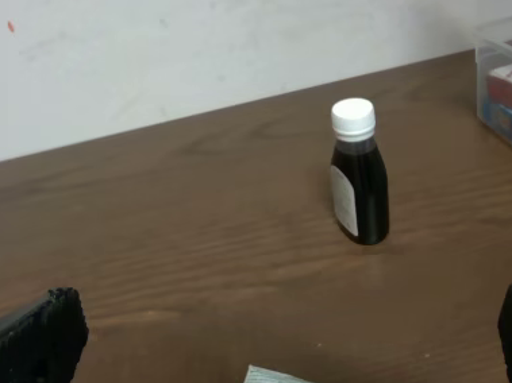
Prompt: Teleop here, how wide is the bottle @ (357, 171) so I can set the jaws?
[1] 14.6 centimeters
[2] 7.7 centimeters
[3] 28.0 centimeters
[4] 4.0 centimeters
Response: [4] 4.0 centimeters

